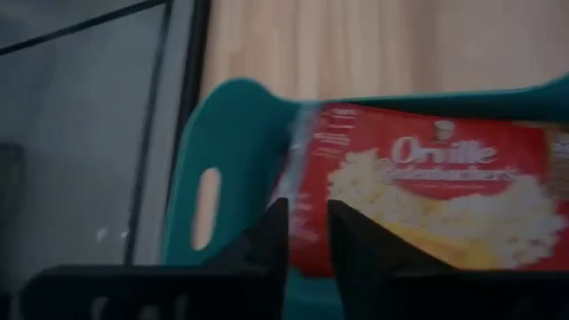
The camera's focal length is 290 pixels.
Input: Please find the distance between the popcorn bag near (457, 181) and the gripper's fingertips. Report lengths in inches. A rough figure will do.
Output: 5
